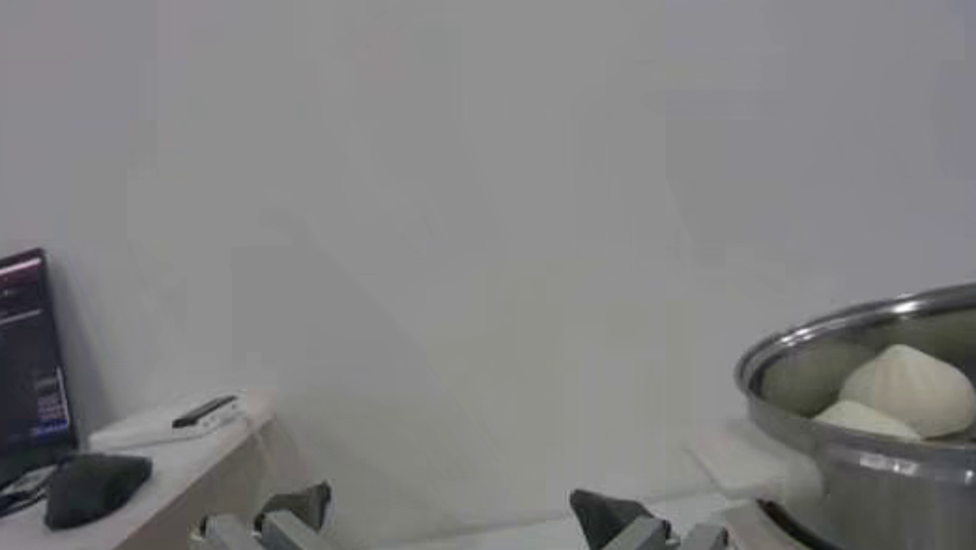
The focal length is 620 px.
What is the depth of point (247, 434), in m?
0.686
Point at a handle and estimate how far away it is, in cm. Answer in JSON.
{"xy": [756, 470], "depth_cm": 30.9}
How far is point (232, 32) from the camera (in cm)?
68.1
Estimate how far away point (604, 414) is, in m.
0.688
